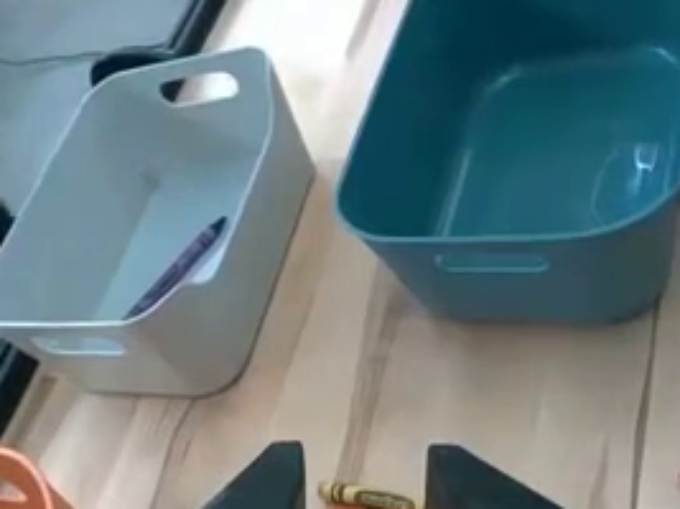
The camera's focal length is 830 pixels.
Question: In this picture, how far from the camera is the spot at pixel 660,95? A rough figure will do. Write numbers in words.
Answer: four hundred forty-one millimetres

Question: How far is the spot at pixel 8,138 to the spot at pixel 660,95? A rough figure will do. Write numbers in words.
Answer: two thousand four hundred sixty-one millimetres

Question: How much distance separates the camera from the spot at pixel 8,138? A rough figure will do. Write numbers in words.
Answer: two thousand five hundred seventy millimetres

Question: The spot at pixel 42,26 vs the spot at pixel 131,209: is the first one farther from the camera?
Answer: yep

